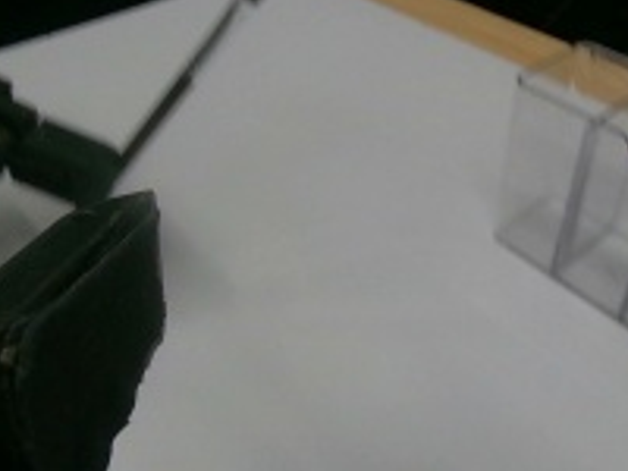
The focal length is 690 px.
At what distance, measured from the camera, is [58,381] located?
7.2 centimetres

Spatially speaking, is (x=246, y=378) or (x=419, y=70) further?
(x=419, y=70)

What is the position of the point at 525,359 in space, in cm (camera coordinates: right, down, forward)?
(10.0, 5.9, 31.9)

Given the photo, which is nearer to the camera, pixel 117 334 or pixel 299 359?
pixel 117 334

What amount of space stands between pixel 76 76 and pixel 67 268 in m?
0.496

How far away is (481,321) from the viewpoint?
1.105ft

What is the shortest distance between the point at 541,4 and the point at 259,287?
1507mm

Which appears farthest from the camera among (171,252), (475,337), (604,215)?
(171,252)

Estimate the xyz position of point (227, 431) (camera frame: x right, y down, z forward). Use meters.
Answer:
(-0.036, 0.084, 0.302)

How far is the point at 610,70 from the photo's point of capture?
331mm

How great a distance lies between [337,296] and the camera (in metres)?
0.355

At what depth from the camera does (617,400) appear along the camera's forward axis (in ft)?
0.984

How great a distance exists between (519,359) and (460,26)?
397 mm

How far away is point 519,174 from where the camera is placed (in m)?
0.341

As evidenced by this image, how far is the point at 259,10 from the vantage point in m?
0.606

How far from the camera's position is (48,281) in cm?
7.4

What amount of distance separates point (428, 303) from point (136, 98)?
27.9 cm

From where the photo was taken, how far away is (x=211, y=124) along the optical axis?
47.6 cm

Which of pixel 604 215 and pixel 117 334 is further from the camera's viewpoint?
pixel 604 215

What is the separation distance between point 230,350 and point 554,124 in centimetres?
18.5

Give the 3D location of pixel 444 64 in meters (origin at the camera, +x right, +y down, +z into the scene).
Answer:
(0.103, -0.136, 0.527)

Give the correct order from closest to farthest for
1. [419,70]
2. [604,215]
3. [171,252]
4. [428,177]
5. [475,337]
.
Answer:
1. [604,215]
2. [475,337]
3. [171,252]
4. [428,177]
5. [419,70]

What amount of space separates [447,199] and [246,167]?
12.9 centimetres
